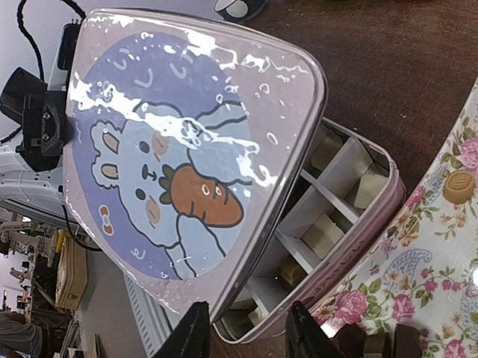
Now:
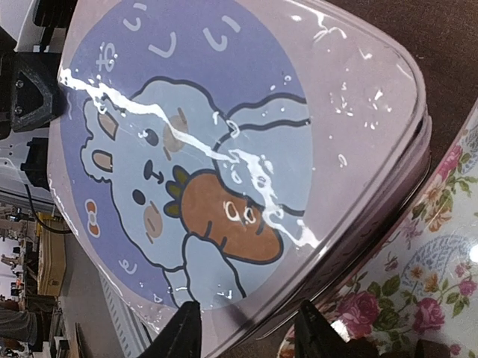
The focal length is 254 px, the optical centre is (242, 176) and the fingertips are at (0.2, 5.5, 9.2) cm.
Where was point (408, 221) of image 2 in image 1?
[384, 238]
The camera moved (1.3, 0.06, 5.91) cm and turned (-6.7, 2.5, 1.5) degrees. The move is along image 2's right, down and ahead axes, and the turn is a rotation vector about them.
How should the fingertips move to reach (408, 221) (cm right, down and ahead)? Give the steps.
Same point in image 1: (384, 238)
Lens distortion: large, but it has little effect on this depth
Without the rotation = (384, 238) rotated by (6.7, -2.5, -1.5) degrees = (368, 203)
Disparity in x = 368 − 408 = -40 px
Pixels from centre = 368 − 242 = 126 px
Depth = (focal length × move right − pixels from centre × move ahead) / disparity = (254 × 1.3 − 126 × 5.91) / (-40) = (330.2 − 744.66) / (-40) = -414.46 / (-40) = 10.4 cm
Right of the camera ≈ 8.0 cm
Down from the camera ≈ 2.1 cm
Offset = (right, down, depth) − fingertips = (8.0, 2.1, 10.4) − (0.2, 5.5, 9.2) = (7.8, -3.4, 1.2) cm
If I closed now, would that point be between the fingertips? no
